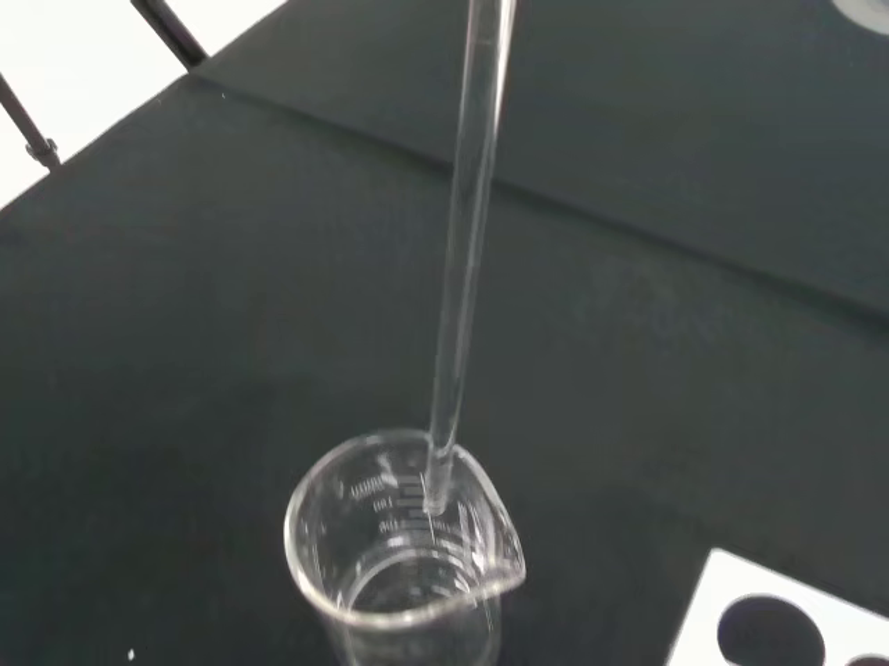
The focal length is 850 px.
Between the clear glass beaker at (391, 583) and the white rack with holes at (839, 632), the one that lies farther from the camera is the clear glass beaker.
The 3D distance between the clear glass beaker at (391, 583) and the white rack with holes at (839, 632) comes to sixteen centimetres.
